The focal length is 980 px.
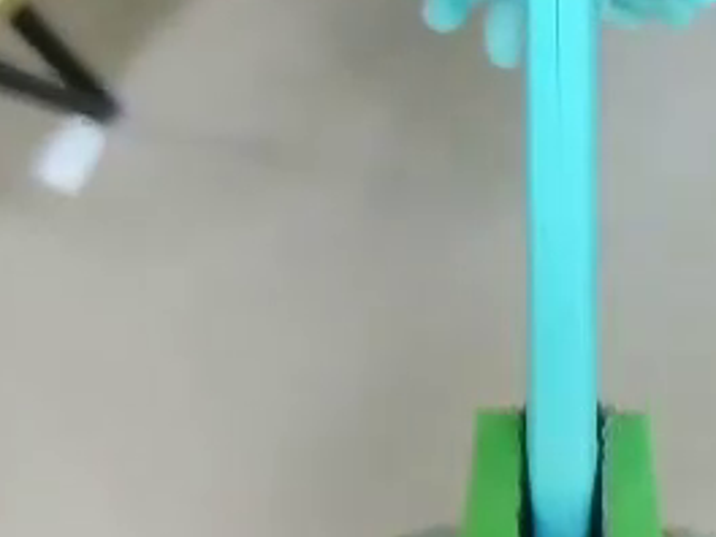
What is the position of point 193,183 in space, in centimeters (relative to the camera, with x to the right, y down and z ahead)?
(-7.5, -3.7, 44.2)

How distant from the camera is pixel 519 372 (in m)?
0.43

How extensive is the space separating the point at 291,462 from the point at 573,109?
0.34 metres

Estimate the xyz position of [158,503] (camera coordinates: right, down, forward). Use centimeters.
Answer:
(-9.5, 10.9, 44.8)

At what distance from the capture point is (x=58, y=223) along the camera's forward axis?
0.45 m

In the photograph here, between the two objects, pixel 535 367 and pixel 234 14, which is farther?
pixel 234 14

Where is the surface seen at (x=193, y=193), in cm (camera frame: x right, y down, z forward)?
(-7.5, -3.3, 44.2)

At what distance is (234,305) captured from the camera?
442mm

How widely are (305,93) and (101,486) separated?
0.675 ft

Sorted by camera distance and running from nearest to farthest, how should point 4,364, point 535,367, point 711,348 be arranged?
point 535,367 → point 711,348 → point 4,364

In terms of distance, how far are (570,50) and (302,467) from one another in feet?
1.12

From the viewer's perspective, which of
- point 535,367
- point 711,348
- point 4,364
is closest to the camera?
point 535,367

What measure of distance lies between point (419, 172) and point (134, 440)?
0.18m

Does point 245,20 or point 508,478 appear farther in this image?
point 245,20

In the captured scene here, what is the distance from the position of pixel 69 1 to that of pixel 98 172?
8.3 centimetres

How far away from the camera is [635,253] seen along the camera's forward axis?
1.388 feet

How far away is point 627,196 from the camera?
16.64 inches

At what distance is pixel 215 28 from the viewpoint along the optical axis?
17.31 inches

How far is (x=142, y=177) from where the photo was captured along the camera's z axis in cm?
44.5

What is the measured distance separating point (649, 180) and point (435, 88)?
0.341ft

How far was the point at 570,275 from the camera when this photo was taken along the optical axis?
0.12m

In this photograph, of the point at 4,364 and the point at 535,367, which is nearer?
the point at 535,367

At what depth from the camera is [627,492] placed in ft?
0.40
